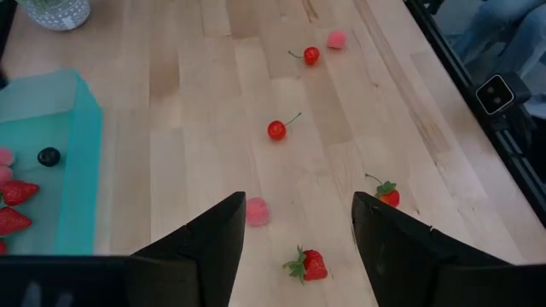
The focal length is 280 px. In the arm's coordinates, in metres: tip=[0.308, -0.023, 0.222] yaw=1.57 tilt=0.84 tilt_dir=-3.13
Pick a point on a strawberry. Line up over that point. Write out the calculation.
Strawberry: at (309, 264)
Going straight down, the gripper lands at: (289, 269)
Gap right in the image ~ 0.021 m
Gap up in the image ~ 0.002 m
Image right, in the arm's axes = (cos(yaw), sin(yaw)) = (cos(1.57), sin(1.57)) = (0.001, 1.000)
Image up, in the arm's axes = (-sin(yaw), cos(yaw)) = (-1.000, 0.001)
Move = gap right * image right + gap up * image up = 0.021 * (0.001, 1.000) + 0.002 * (-1.000, 0.001) = (-0.002, 0.021) m
Target = tip + move = (0.308, -0.023) + (-0.002, 0.021) = (0.306, -0.002) m
Distance to move = sqrt((-0.002)**2 + 0.021**2) = 0.021 m
Already lined up (within 0.02 m)? 0.021 >= 0.02, so no
